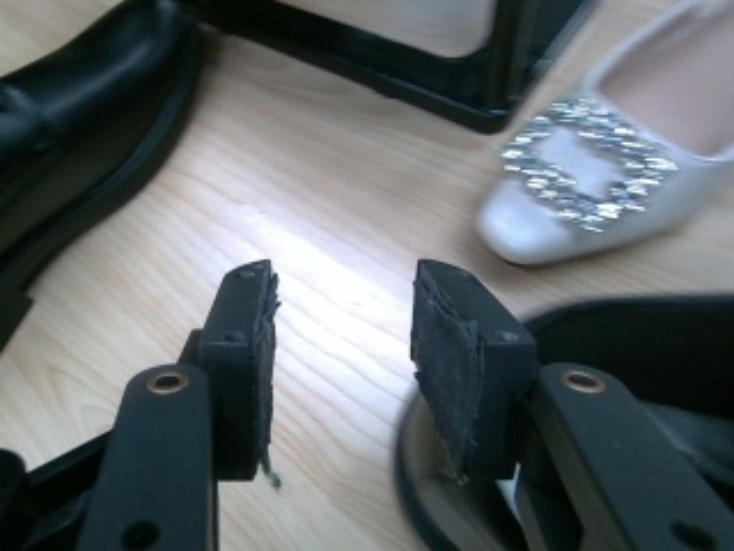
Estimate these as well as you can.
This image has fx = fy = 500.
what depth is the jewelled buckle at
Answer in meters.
0.192 metres from the camera.
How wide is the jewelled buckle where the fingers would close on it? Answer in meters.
Maybe 0.055 metres.
